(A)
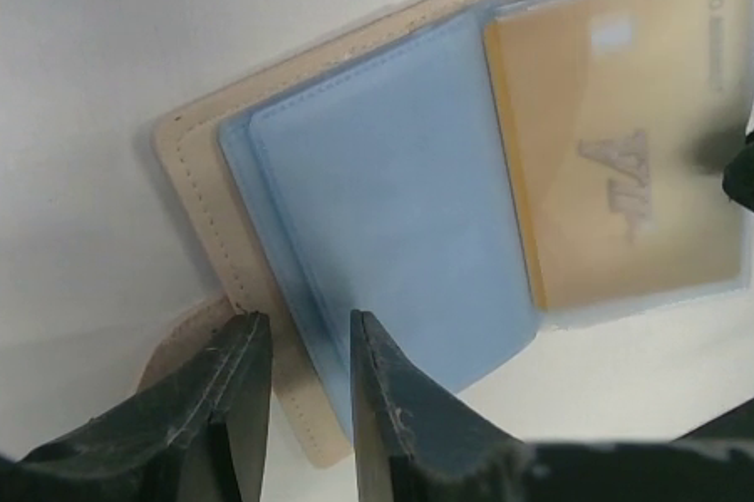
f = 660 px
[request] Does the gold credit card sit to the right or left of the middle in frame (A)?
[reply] right
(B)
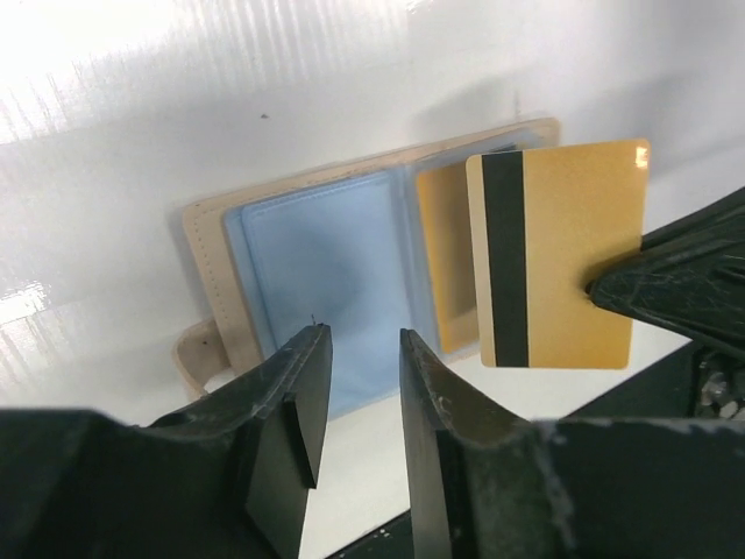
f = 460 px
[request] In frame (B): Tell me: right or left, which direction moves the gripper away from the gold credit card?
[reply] left
